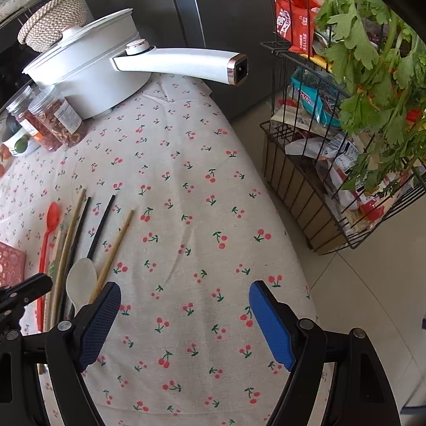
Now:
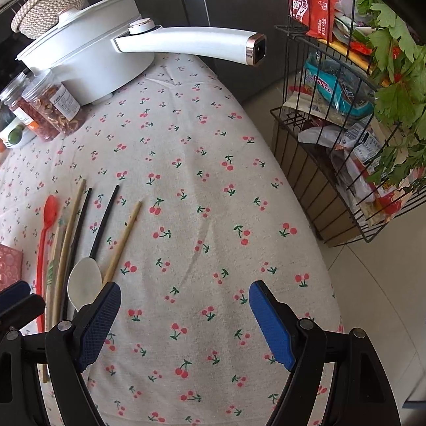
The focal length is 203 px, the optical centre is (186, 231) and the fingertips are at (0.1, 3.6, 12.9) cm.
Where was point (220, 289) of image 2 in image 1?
[198, 288]
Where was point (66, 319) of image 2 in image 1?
[63, 314]
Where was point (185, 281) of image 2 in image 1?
[169, 280]
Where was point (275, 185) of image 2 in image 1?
[253, 195]
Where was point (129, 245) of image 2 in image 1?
[122, 248]
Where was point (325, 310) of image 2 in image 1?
[299, 309]
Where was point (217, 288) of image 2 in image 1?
[196, 286]
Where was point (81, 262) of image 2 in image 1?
[79, 262]
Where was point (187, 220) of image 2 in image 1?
[172, 226]
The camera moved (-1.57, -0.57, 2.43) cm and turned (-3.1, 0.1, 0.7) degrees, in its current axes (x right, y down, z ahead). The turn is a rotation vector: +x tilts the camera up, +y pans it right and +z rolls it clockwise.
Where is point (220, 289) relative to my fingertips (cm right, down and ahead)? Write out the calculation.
Match in image 1: (198, 288)
Lens distortion: small
With the camera's turn undone = (198, 288) rotated by (3.1, -0.1, -0.7) degrees = (198, 276)
Shift in x = 198 - 220 = -22 px
Pixels from centre = 198 - 186 = 12 px
Depth = (focal length * move right - pixels from centre * move ahead) / shift = (203 * (-1.57) - 12 * 2.43) / (-22) = (-318.71 - 29.16) / (-22) = -347.87 / (-22) = 15.8 cm
Right of the camera ≈ 2.7 cm
Down from the camera ≈ 4.8 cm
Offset = (right, down, depth) - fingertips = (2.7, 4.8, 15.8) - (0.1, 3.6, 12.9) = (2.6, 1.2, 2.9) cm
If I closed now, would that point be between the fingertips? no
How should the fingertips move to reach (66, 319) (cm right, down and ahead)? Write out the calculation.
Match in image 1: (63, 314)
Lens distortion: significant, but it mostly cancels in the depth
With the camera's turn undone = (63, 314) rotated by (3.1, -0.1, -0.7) degrees = (66, 303)
Shift in y = 303 - 319 = -16 px
Pixels from centre = 303 - 231 = 72 px
Depth = (focal length * move down - pixels from centre * move ahead) / shift = (203 * (-0.57) - 72 * 2.43) / (-16) = (-115.71 - 174.96) / (-16) = -290.67 / (-16) = 18.2 cm
Right of the camera ≈ -13.4 cm
Down from the camera ≈ 9.8 cm
Offset = (right, down, depth) - fingertips = (-13.4, 9.8, 18.2) - (0.1, 3.6, 12.9) = (-13.5, 6.2, 5.3) cm
If I closed now, would that point be between the fingertips? no
